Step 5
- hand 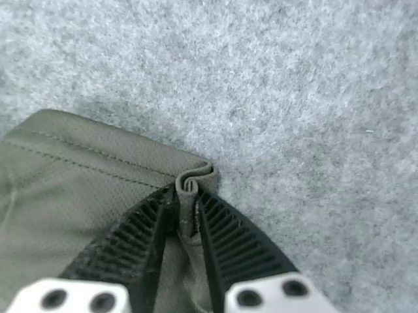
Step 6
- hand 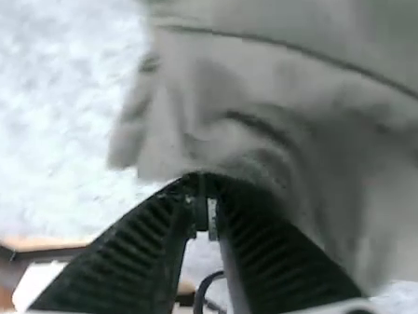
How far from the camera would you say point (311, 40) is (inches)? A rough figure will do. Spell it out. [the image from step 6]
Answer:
Four inches.
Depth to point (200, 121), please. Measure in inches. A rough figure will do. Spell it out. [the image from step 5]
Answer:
Six inches.
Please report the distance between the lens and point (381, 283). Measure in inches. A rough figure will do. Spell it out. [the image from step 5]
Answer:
Six inches.
